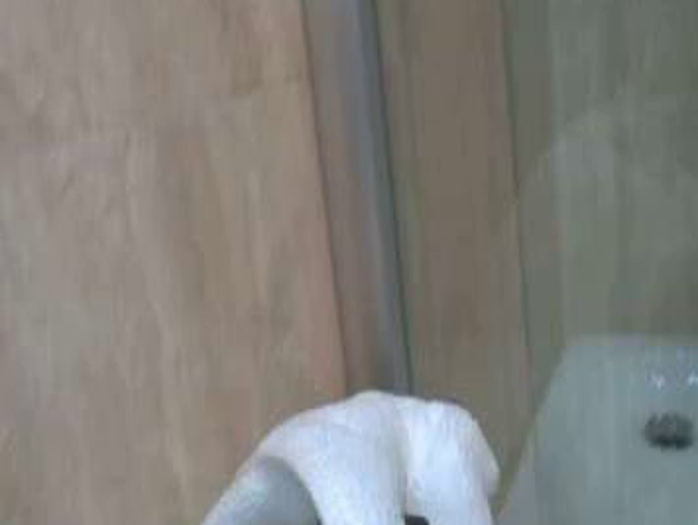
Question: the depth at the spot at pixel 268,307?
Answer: 36.5cm.

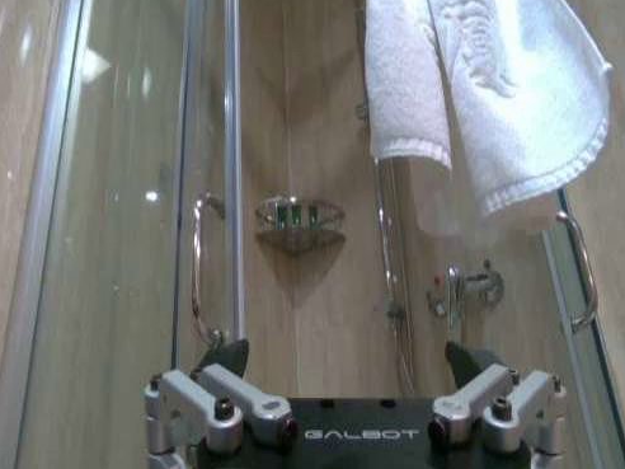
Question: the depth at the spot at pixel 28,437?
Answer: 63.5cm.

